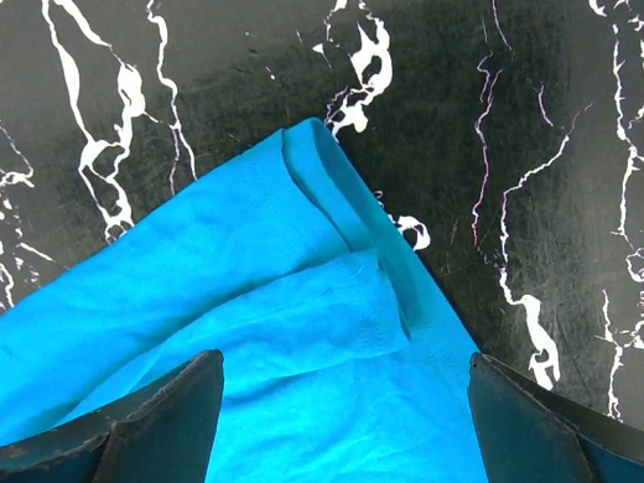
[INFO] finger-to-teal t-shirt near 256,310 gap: 8.5 centimetres.
